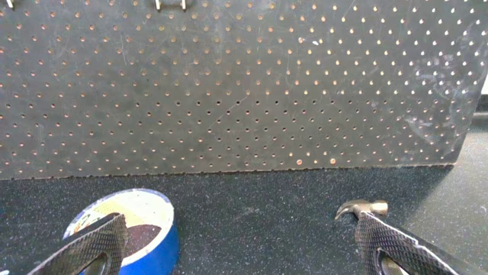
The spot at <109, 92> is 13 centimeters above the work surface.
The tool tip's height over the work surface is 16 centimeters.
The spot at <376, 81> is 14 centimeters above the work surface.
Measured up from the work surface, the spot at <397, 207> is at 0 centimeters.
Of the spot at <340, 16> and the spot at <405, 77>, the spot at <405, 77> is lower.
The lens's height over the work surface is 23 centimeters.
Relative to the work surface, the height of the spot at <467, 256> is 0 centimeters.
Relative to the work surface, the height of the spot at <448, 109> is 9 centimeters.
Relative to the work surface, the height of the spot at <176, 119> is 9 centimeters.
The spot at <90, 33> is 20 centimeters above the work surface.
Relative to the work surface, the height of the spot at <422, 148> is 3 centimeters.
